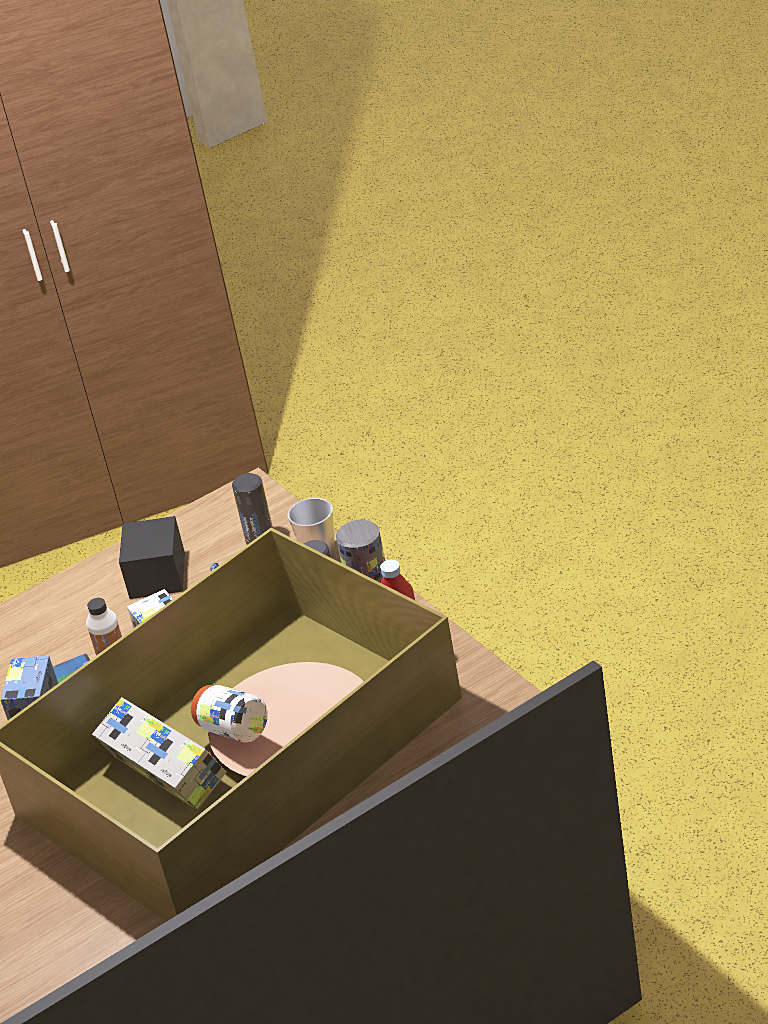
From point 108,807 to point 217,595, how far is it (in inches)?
15.65

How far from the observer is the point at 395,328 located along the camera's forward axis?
17.725 feet

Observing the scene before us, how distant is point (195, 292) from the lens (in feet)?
15.243

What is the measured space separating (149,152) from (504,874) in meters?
1.885

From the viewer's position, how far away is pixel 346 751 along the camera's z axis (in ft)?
10.482

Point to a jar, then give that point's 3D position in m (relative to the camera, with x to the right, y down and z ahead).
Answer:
(229,712), at (-0.237, 0.307, 3.261)

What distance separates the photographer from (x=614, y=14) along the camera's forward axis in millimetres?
6645

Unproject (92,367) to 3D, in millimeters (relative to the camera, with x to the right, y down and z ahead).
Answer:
(-638, -316, 4656)

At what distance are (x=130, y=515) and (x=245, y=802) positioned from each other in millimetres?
1922

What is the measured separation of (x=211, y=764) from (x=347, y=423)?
1964mm

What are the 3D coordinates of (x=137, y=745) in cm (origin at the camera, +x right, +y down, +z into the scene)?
(-37.9, 35.9, 327.1)

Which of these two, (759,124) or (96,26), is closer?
(96,26)

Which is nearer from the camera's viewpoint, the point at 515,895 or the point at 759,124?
the point at 515,895

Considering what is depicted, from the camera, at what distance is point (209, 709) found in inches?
129.73

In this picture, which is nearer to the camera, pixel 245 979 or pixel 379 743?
pixel 245 979

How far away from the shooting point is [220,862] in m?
3.069

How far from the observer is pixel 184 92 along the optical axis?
647.5 centimetres

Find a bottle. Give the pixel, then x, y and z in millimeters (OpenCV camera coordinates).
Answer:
(102, 625), at (-464, 187, 3510)

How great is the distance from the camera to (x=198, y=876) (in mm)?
3043
